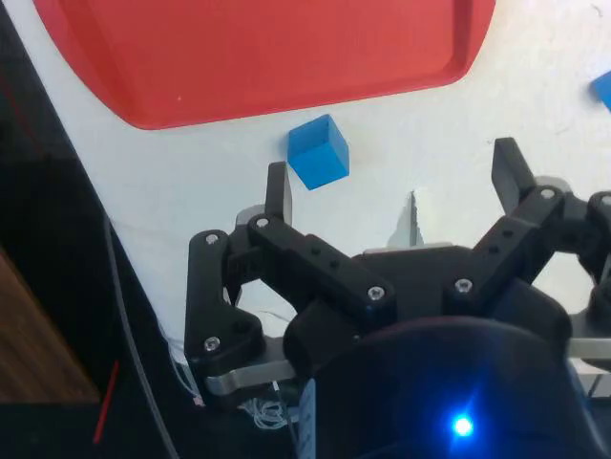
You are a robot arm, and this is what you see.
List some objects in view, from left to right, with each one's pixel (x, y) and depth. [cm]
1. red tray: [156, 64]; 57.4 cm
2. blue cube: [318, 152]; 58.5 cm

